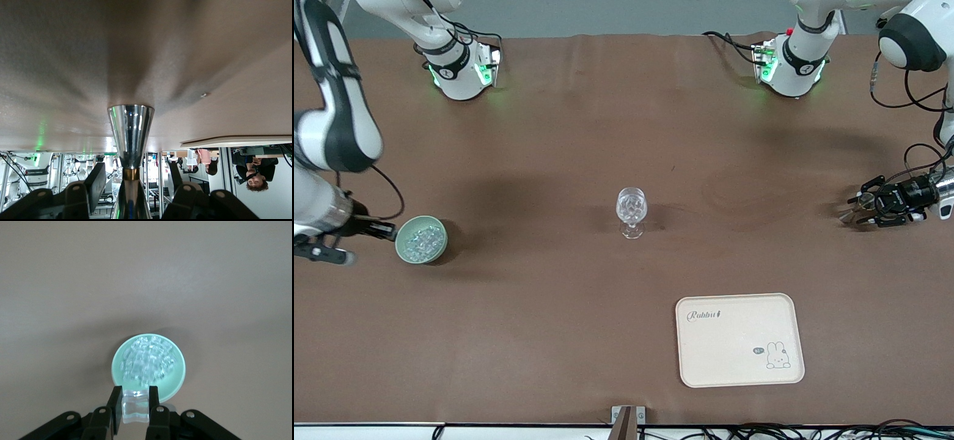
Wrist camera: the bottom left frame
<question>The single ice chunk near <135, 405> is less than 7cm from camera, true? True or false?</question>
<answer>false</answer>
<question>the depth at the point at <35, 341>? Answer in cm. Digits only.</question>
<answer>36.6</answer>
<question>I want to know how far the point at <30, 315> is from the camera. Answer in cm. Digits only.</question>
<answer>35.7</answer>
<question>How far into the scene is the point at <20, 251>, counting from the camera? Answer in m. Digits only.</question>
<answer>0.336</answer>
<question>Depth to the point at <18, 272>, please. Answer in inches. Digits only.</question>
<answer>13.5</answer>
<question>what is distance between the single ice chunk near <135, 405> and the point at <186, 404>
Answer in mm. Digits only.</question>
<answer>279</answer>
